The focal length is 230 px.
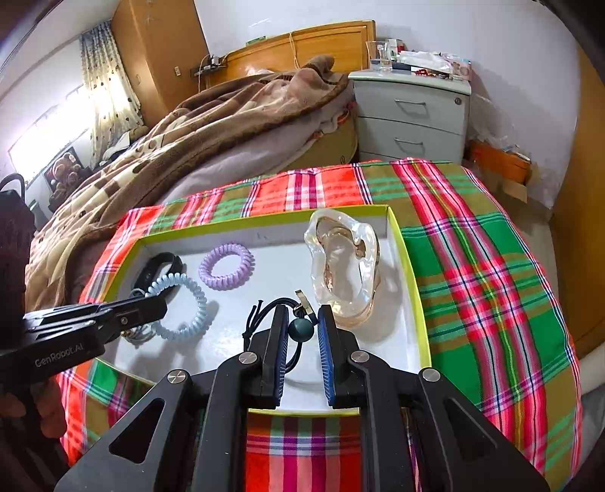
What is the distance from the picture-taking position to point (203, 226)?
215 millimetres

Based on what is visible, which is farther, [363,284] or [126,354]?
[126,354]

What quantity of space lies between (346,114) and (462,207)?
2.272ft

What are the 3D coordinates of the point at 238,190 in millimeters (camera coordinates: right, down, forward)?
(-84, -85, 299)

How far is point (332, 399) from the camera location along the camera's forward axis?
0.07m

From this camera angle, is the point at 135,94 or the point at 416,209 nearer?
the point at 416,209

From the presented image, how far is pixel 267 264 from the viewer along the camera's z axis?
204mm

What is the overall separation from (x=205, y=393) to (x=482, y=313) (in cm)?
18.1

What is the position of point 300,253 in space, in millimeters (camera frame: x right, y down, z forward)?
(0, -1, 205)

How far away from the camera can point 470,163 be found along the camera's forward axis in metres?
0.70

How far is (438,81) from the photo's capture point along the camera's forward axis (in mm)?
455

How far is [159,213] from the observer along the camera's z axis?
0.31 m

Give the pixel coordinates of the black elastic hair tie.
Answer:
(260, 314)

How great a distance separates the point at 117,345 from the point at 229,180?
424mm

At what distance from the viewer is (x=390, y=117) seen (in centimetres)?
63.1

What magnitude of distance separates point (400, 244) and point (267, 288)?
109 mm

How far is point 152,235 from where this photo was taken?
0.746 ft

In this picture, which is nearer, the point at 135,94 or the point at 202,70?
the point at 202,70
